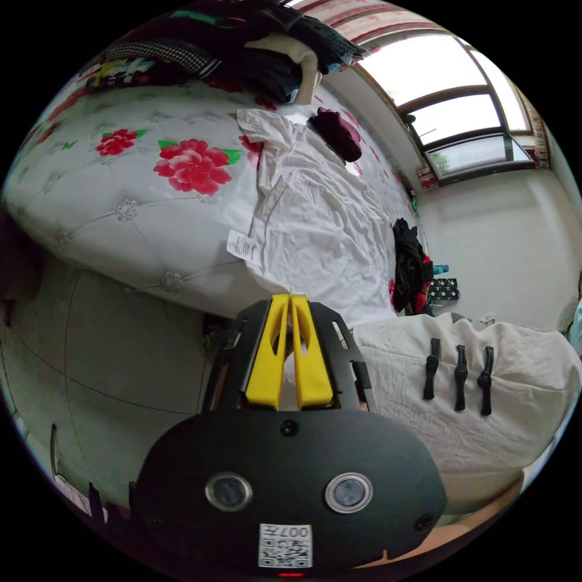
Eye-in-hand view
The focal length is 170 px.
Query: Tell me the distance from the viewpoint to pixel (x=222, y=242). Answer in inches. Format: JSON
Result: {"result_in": 10.8}
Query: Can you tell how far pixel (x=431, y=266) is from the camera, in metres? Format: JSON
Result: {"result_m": 1.081}
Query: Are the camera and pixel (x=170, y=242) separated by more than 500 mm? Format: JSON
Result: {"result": false}
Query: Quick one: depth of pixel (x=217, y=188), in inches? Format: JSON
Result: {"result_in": 11.0}
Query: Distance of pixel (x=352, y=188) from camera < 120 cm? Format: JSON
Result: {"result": true}
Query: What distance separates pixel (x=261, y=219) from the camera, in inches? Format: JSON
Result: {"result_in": 13.0}
